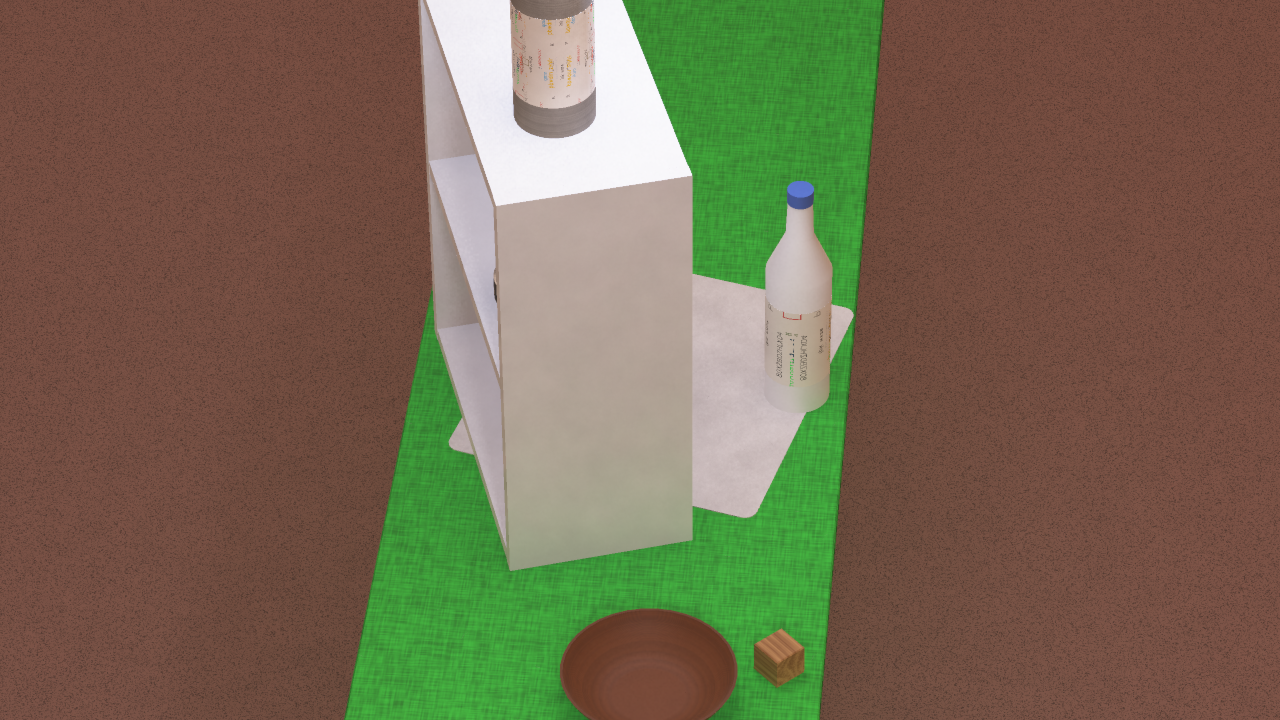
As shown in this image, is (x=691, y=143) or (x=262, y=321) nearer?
(x=691, y=143)

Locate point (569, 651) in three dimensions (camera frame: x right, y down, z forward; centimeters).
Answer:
(-7.6, 31.4, 479.6)

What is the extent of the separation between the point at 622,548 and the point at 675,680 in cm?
21.4

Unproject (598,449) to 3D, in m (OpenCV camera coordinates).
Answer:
(-0.045, 0.098, 4.861)

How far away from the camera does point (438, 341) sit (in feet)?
17.210

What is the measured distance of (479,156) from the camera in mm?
4673

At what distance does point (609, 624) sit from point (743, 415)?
0.410m

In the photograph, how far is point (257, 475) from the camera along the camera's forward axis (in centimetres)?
609.8

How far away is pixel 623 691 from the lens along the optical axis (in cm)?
479.9

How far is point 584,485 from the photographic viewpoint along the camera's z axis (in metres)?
4.891

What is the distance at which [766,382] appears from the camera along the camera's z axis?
5146mm

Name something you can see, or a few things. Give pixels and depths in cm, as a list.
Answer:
- bottle [798, 311]: 504.3 cm

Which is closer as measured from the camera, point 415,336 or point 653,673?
point 653,673

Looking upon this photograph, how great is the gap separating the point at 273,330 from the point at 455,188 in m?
1.342

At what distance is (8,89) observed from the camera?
6.763m

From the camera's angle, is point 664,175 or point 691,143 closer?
point 664,175

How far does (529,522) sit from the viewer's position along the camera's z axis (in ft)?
16.099

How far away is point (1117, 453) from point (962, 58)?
0.918m
